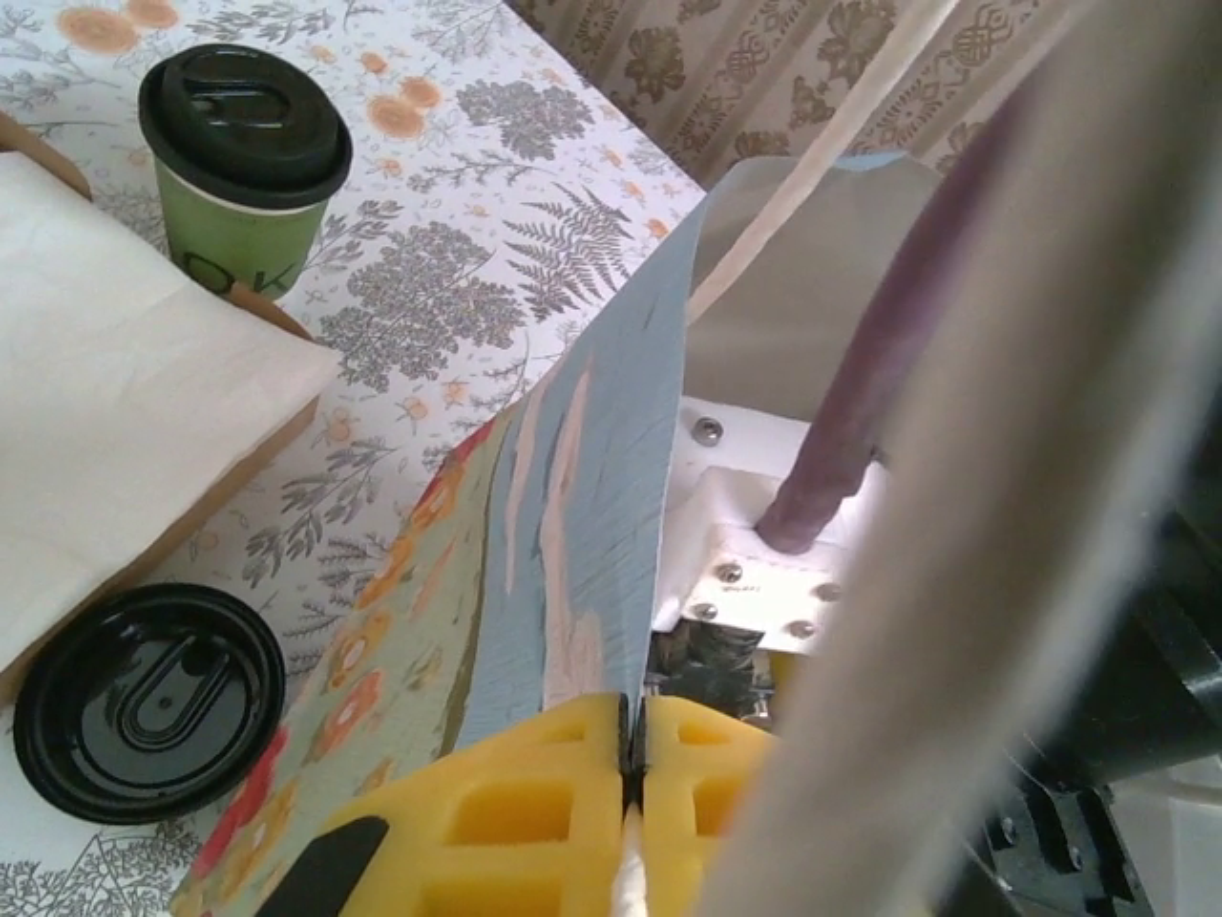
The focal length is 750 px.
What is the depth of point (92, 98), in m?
0.43
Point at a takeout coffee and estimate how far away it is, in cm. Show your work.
Location: (249, 142)
Edge pixels: (225, 44), (282, 293)
Apparent size = sqrt((282 - 225)**2 + (293 - 44)**2) = 255 px
Physical size ~ 12.0 cm
Depth = focal length * physical size / apparent size = 750 * 12.0 / 255 = 35.3 cm
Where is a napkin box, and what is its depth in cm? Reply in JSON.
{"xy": [121, 577], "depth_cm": 29.8}
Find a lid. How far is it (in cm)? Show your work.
Location: (149, 705)
Edge pixels: (148, 587), (148, 820)
Apparent size = 820 - 587 = 233 px
Physical size ~ 8.9 cm
Depth = focal length * physical size / apparent size = 750 * 8.9 / 233 = 28.6 cm
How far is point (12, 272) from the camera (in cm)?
32.8
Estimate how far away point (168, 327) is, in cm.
34.6
